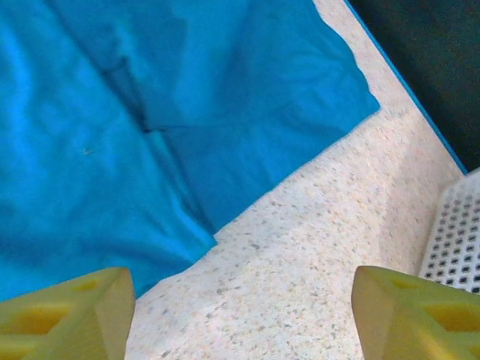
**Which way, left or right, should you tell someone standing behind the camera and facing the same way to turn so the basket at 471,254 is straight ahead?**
right

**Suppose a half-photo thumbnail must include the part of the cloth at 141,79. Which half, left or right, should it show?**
left

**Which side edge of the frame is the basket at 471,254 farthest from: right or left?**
left

